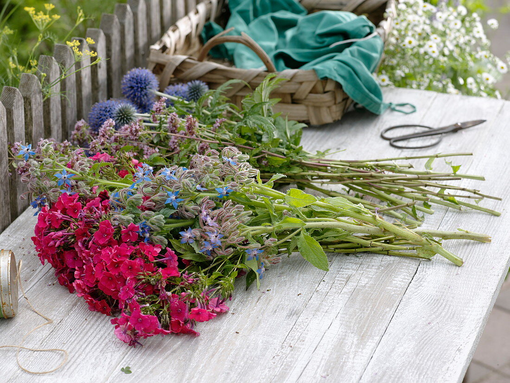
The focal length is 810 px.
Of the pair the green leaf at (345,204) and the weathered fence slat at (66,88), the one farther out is the weathered fence slat.
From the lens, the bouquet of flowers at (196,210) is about 84.8 centimetres away.
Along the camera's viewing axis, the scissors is 118.3 centimetres out.
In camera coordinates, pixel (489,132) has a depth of 119.8 centimetres.
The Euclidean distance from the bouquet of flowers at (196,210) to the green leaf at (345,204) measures 17.0 centimetres.
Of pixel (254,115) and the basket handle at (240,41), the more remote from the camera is the basket handle at (240,41).
